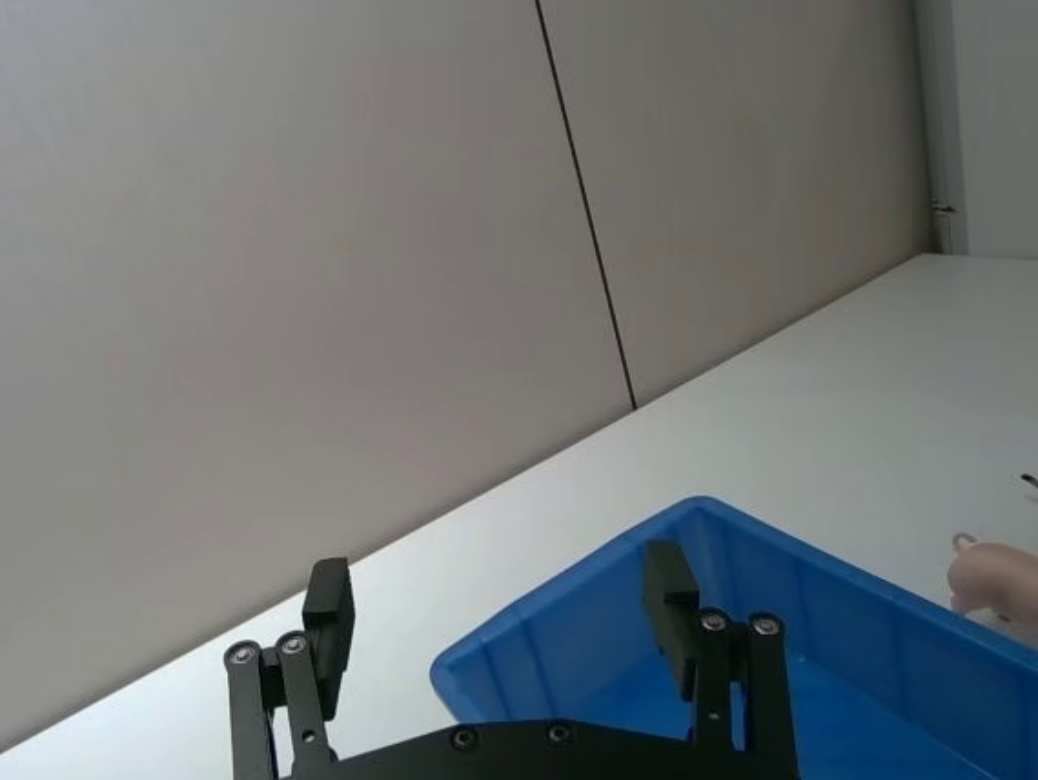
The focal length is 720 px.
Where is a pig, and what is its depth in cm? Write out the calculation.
Position in the image: (991, 574)
Opposite edges: (989, 609), (1003, 545)
Apparent span = √((1003 - 989)² + (609 - 545)²) = 66 px
Physical span ≈ 3.0 cm
Depth = focal length · physical span / apparent span = 720 · 3.0 / 66 = 32.7 cm
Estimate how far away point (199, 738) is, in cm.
41.6
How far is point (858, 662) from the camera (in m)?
0.318
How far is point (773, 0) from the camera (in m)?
0.644
